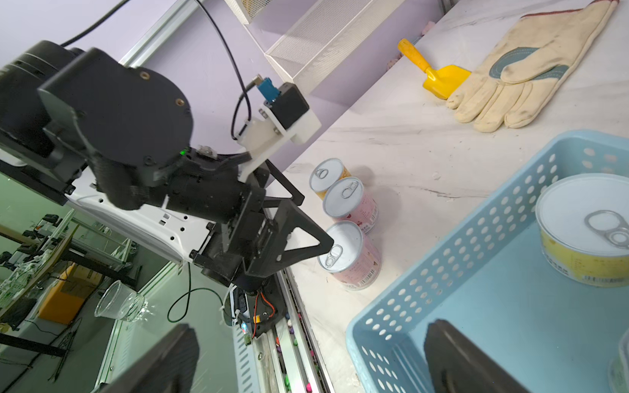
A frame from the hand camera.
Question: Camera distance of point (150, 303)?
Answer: about 72.7 cm

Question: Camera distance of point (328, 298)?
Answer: about 40.0 cm

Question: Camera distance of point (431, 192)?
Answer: about 39.7 cm

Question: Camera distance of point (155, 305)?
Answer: about 70.1 cm

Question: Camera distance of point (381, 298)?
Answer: about 26.2 cm

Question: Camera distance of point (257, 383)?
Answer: about 38.9 cm

